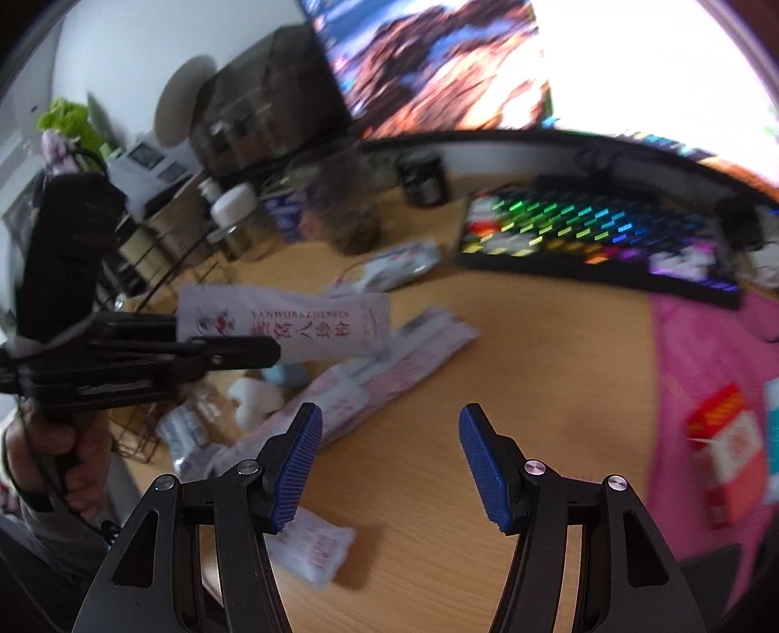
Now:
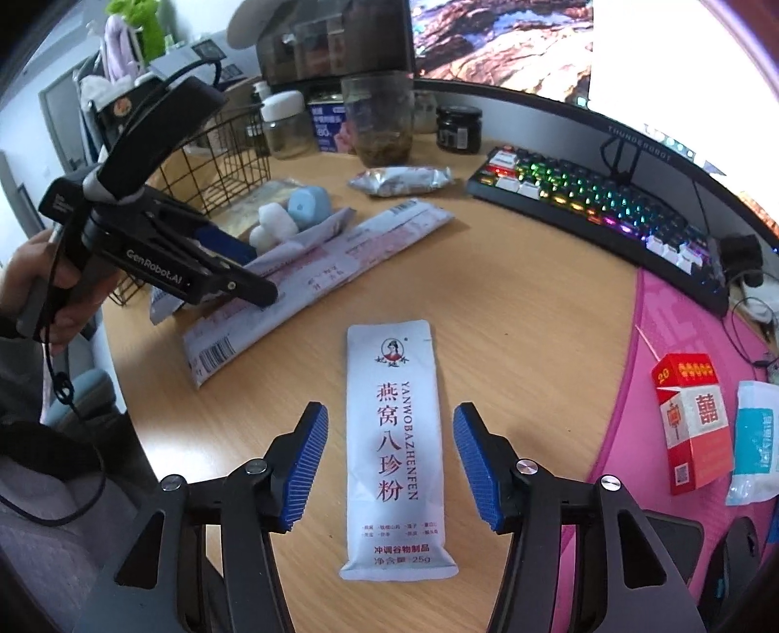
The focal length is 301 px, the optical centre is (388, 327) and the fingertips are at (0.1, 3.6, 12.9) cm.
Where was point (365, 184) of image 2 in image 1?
[348, 291]
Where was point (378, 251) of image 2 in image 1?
[386, 392]
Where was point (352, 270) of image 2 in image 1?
[363, 405]
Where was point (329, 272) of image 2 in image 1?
[338, 408]
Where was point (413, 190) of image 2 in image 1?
[399, 282]
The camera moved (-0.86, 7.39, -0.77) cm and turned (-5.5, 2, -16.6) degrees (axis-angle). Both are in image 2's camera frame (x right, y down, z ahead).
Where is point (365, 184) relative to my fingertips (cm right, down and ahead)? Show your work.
Match in image 1: (348, 291)
Lens distortion: too large to triangulate
Estimated depth: about 27.7 cm
Right of the camera: about -2.3 cm
Down from the camera: about -14.4 cm
Offset = (right, down, depth) - fingertips = (-2.3, -14.4, 27.7) - (0.1, 3.6, 12.9) = (-2.4, -18.0, 14.8) cm
Between the fingers? no
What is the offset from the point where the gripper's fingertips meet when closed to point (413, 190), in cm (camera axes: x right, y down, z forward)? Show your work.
Match in image 1: (399, 282)
Lens distortion: too large to triangulate
Estimated depth: about 28.1 cm
Right of the camera: about 2.5 cm
Down from the camera: about -13.9 cm
Offset = (right, down, depth) - fingertips = (2.5, -13.9, 28.1) - (0.1, 3.6, 12.9) = (2.4, -17.5, 15.2) cm
Between the fingers? no
